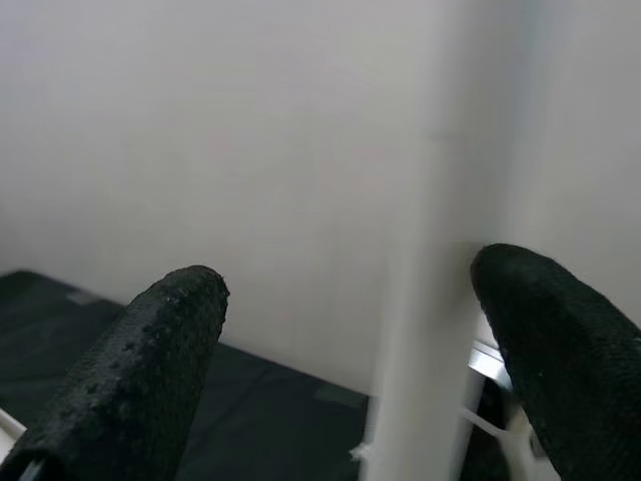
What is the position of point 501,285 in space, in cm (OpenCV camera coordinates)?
(3.8, 1.0, 8.7)

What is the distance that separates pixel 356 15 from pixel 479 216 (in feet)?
1.194

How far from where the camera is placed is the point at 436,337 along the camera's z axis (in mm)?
107

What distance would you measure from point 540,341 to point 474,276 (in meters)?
0.027

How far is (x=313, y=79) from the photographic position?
43.3cm

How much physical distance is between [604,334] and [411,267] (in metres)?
0.050

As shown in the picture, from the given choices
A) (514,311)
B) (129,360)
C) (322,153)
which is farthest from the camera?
(322,153)

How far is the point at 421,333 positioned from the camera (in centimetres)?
10.8

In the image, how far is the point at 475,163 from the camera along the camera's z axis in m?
0.098

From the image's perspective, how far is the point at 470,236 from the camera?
10.2 cm

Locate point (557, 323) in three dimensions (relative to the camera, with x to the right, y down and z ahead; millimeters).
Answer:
(41, 14, 70)

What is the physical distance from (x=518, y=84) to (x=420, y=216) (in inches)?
1.51

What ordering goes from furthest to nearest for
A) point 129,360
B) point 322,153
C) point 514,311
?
point 322,153
point 514,311
point 129,360

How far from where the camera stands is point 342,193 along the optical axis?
1.549ft

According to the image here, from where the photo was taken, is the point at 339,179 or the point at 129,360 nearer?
the point at 129,360

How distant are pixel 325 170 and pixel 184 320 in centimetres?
40.7

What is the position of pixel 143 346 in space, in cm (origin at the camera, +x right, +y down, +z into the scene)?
(-2.8, 1.7, 6.4)

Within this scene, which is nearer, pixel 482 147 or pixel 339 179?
pixel 482 147

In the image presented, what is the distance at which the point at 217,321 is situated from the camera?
96 millimetres

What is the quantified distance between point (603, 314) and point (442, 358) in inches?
1.90

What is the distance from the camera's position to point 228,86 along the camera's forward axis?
1.539 ft

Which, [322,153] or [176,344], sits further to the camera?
[322,153]

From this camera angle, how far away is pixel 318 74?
16.87 inches
